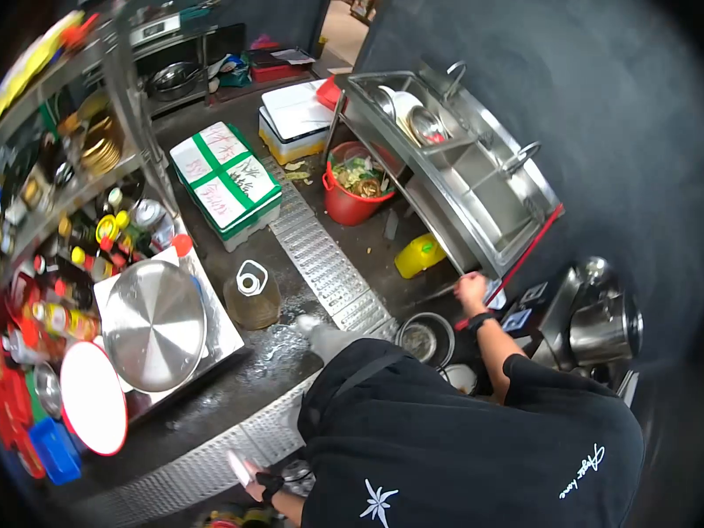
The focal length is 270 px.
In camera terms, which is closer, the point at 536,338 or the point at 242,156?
the point at 536,338

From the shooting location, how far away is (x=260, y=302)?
1070 mm

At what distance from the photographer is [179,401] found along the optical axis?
1.064 metres

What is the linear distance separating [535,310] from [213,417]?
1.741 meters

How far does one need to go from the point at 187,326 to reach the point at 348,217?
133.4 cm

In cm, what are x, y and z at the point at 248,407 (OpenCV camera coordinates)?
(-56.8, 76.3, 122.7)

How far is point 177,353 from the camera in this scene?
465mm

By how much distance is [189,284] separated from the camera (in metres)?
0.507

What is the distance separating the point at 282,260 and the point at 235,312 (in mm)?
444

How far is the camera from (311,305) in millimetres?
1512

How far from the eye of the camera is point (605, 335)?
2.482 feet

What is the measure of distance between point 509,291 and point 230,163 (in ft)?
6.243

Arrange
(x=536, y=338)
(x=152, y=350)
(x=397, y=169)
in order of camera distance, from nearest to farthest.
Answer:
(x=152, y=350)
(x=536, y=338)
(x=397, y=169)

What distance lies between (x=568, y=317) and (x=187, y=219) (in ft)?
6.802

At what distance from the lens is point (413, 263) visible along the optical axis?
1532mm

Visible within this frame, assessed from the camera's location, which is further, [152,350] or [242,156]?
[242,156]

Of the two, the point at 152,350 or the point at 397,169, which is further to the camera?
the point at 397,169

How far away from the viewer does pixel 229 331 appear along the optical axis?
612mm

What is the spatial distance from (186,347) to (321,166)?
153.5 cm

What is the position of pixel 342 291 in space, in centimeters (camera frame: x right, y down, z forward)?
(-5.7, 16.1, 158.1)

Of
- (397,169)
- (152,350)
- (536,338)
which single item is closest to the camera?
(152,350)

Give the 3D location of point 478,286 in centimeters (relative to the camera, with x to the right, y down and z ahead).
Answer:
(29.8, 5.3, 59.1)

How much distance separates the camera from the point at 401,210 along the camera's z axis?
1862 millimetres
